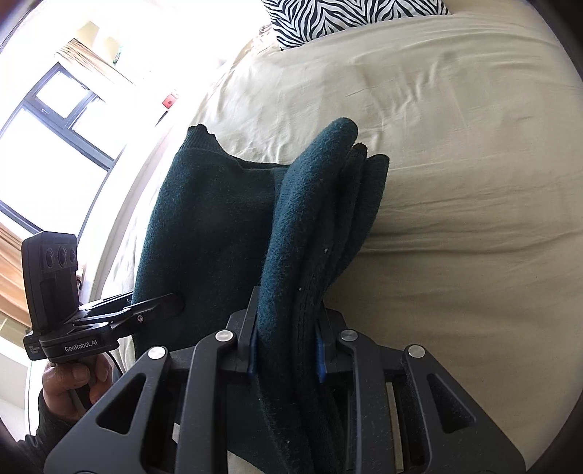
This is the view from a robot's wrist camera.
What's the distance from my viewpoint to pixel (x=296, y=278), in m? About 0.09 meters.
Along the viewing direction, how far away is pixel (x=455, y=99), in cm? Roughly 17 centimeters from the viewpoint.
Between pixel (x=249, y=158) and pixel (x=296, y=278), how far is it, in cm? That's roughly 29 centimeters.
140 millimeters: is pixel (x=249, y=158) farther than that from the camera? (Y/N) Y
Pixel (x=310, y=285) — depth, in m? Close to 0.09 meters.
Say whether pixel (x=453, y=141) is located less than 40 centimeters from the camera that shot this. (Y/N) Y
